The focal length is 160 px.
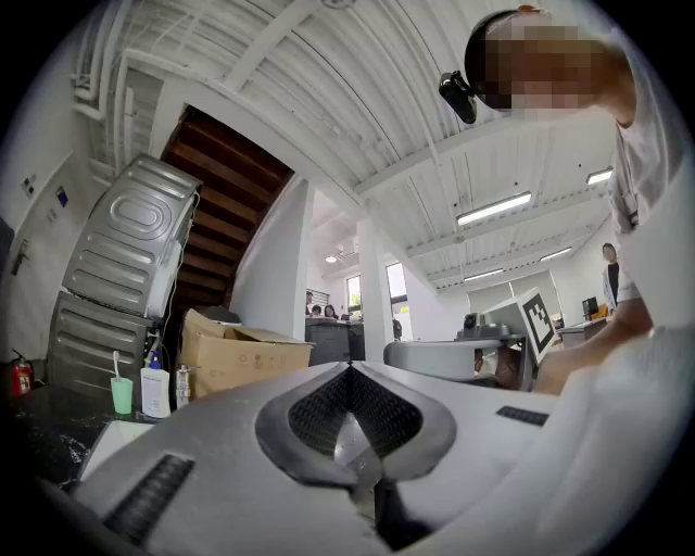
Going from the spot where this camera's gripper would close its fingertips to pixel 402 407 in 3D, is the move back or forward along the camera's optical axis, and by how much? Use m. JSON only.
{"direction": "back", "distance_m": 0.054}

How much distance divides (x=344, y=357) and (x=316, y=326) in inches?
18.00

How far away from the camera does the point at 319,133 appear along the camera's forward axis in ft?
4.39

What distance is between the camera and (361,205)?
6.611 feet

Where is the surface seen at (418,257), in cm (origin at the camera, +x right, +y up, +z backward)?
(170.2, 45.8, -373.8)

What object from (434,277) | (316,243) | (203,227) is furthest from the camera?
(434,277)

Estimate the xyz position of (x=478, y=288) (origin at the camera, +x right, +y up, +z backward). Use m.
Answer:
(4.490, -0.393, -4.761)

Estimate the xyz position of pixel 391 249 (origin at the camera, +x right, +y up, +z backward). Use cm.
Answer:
(80.4, 51.1, -293.1)

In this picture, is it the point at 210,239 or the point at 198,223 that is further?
the point at 210,239

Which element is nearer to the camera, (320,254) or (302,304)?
(302,304)

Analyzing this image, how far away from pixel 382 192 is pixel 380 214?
34.5cm

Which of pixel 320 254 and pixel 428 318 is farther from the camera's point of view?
pixel 428 318

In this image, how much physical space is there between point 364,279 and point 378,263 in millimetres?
247

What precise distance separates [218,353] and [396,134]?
2214 millimetres

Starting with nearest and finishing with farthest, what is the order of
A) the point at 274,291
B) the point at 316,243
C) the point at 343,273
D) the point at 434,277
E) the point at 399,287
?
the point at 274,291
the point at 316,243
the point at 343,273
the point at 434,277
the point at 399,287

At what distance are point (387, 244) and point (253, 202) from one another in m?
2.13

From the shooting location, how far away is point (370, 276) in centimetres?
182.1

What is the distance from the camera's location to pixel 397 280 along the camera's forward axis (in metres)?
5.24

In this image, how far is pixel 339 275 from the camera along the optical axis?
13.171ft

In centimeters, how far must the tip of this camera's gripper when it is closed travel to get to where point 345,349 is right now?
158.2

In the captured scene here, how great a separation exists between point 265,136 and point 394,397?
5.955 feet

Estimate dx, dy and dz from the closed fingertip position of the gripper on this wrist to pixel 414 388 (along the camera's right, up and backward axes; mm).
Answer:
(22, 3, 47)

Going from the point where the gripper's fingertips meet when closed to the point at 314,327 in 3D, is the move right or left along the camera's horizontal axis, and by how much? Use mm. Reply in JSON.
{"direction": "left", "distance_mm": 295}

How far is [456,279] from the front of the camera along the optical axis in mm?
4682

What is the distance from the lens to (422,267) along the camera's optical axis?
14.149ft

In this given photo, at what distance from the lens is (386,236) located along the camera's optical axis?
257.2 cm

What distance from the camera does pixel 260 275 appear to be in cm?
169.9
